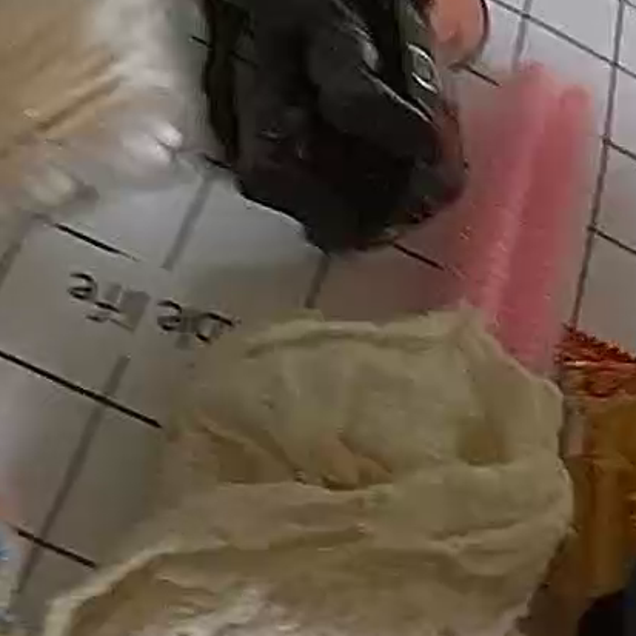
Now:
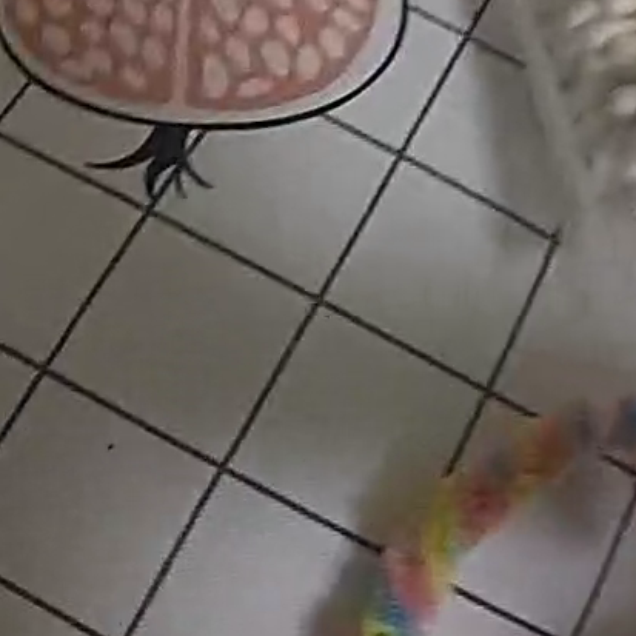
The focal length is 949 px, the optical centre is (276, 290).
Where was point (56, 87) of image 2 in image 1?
out of view
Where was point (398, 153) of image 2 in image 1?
out of view
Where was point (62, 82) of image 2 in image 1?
out of view
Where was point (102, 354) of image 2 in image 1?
out of view
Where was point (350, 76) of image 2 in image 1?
out of view
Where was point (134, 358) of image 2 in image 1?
out of view
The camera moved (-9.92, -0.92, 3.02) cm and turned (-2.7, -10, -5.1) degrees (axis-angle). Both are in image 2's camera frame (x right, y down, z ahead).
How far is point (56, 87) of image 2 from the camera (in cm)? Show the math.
Match in image 1: out of view, so can't triangulate
Estimated depth ≈ 15.0 cm
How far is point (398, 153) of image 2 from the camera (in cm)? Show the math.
Match in image 1: out of view, so can't triangulate
Estimated depth ≈ 15.4 cm
